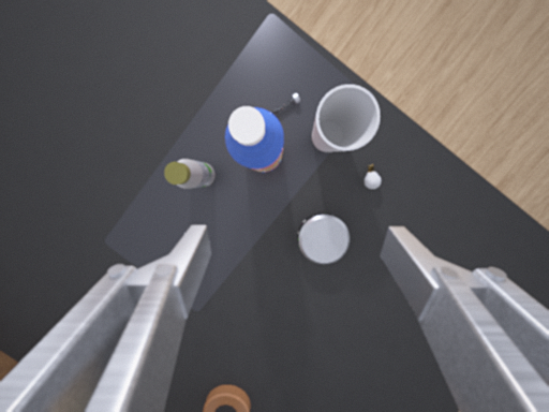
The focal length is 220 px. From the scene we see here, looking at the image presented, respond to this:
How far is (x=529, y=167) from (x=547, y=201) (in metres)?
0.206

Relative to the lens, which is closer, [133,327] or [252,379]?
[133,327]

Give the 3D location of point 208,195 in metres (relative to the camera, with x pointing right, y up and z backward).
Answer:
(-0.119, 0.018, -0.404)

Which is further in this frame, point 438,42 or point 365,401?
point 438,42

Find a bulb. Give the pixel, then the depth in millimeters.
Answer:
(372,178), 371 millimeters

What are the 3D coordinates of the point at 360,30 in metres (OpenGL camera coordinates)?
(0.418, 0.850, -1.086)

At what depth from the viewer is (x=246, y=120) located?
7.43 inches

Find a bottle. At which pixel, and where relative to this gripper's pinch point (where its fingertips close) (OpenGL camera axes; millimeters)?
(250, 133), offset (-31, 77, -88)

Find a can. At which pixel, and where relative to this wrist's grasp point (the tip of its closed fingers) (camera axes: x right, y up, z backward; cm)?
(323, 238), offset (7.1, -3.8, -27.1)

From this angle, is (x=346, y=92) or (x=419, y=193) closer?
(x=346, y=92)

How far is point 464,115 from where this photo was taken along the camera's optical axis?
1.122 meters

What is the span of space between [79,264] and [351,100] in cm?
54.9

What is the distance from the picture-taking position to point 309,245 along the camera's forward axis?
37.5cm

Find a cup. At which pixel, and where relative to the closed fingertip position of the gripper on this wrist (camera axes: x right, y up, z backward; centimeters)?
(345,119), offset (10.1, 15.1, -24.8)

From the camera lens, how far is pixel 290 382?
44.5cm

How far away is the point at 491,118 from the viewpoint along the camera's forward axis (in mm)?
1121

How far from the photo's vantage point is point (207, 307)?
430 millimetres

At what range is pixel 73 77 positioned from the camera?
385 millimetres

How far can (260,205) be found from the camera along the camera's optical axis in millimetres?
404

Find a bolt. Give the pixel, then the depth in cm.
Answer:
(287,103), 37.2 cm

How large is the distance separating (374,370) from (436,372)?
0.394ft

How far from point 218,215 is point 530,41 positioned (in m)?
1.693
